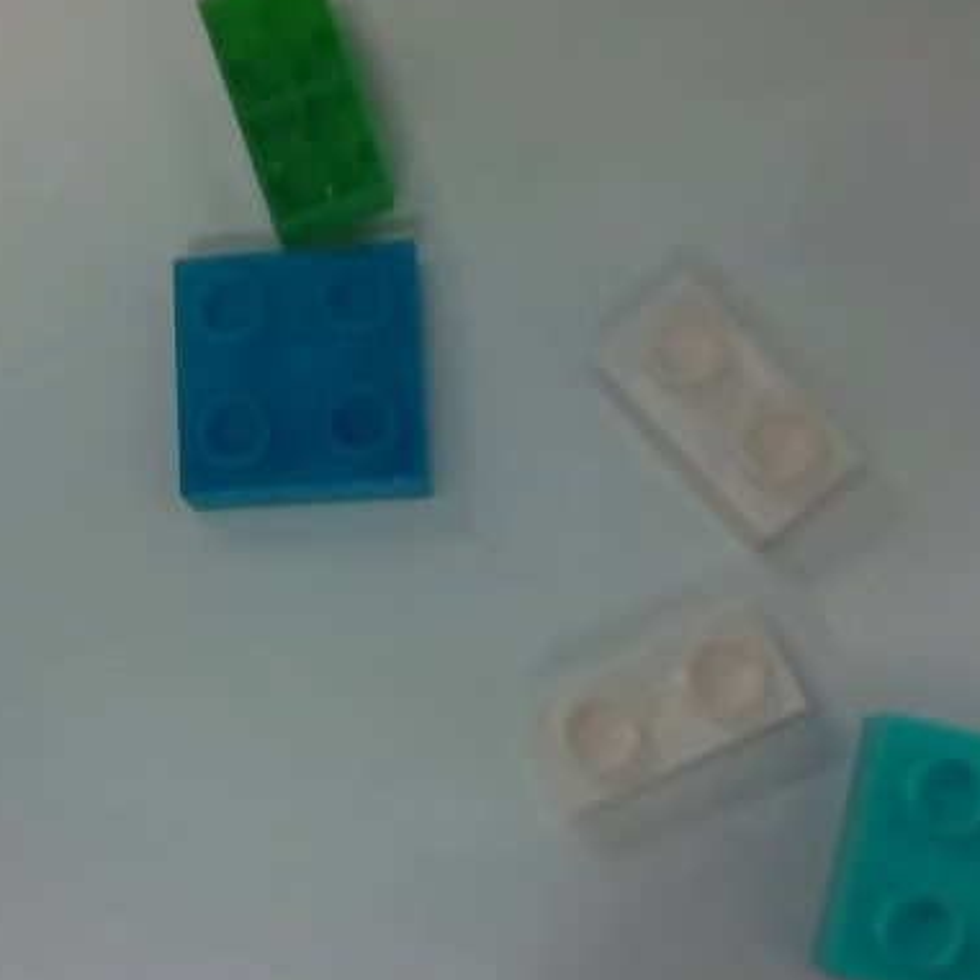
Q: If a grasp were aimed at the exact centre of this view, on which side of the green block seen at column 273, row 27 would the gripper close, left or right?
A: right
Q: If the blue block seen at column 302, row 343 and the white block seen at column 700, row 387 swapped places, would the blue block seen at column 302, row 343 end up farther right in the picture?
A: yes
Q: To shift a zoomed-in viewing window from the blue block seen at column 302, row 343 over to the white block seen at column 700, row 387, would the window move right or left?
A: right
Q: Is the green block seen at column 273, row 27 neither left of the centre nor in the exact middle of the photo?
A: no
